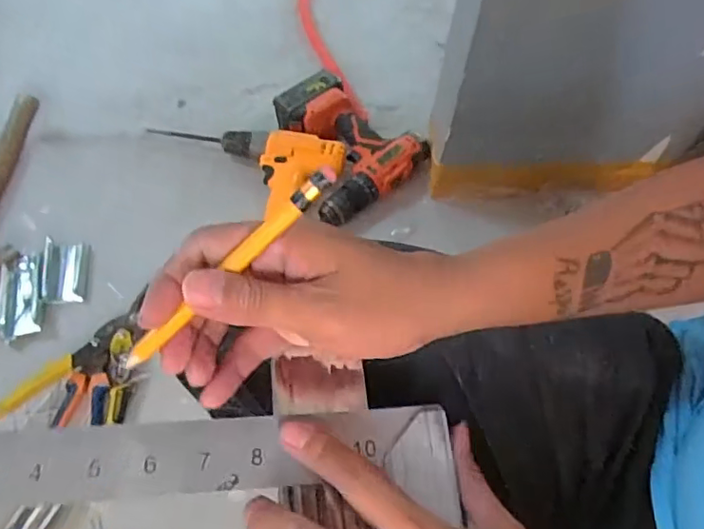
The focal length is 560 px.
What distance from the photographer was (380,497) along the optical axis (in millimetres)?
251

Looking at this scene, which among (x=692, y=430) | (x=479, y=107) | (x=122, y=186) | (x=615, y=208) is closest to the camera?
(x=615, y=208)

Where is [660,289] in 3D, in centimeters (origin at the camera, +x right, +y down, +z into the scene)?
(17.8, 1.4, 32.1)

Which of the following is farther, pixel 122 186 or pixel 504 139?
pixel 122 186

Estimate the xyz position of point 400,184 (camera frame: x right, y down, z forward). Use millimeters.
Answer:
(69, -114, 790)

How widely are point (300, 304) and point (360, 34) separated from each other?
0.854 meters

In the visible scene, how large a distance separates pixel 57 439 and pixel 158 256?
643 mm

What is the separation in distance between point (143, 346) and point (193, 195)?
66.0 cm

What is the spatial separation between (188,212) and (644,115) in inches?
26.13

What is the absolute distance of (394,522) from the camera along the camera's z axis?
0.795 feet

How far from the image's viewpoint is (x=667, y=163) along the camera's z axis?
0.752 metres

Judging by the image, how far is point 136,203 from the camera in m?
0.863

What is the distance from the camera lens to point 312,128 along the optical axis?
83.2 cm

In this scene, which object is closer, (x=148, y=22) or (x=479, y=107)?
(x=479, y=107)

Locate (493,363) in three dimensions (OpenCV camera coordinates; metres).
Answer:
(0.089, 0.063, 0.352)

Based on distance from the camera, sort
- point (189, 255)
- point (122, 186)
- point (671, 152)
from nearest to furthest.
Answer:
point (189, 255)
point (671, 152)
point (122, 186)

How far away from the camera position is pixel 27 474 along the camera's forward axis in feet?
0.862

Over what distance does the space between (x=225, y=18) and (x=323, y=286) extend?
3.091 feet

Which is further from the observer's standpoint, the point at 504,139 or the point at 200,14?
the point at 200,14

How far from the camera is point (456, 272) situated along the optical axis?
282mm

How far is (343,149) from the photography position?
790 mm

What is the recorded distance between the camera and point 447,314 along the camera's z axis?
0.275m

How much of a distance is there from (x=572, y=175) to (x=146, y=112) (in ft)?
2.120
